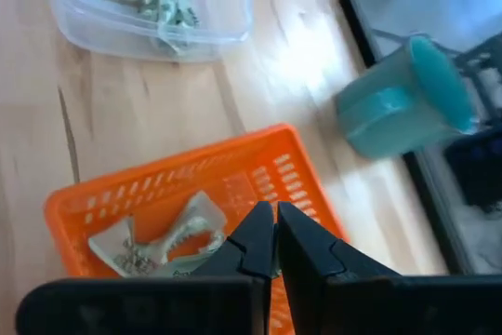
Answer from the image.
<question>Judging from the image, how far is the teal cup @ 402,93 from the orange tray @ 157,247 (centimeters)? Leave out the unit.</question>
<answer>23.4</answer>
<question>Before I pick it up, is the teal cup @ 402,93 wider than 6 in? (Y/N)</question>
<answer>N</answer>
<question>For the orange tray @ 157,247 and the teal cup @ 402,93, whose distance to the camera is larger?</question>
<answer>teal cup</answer>
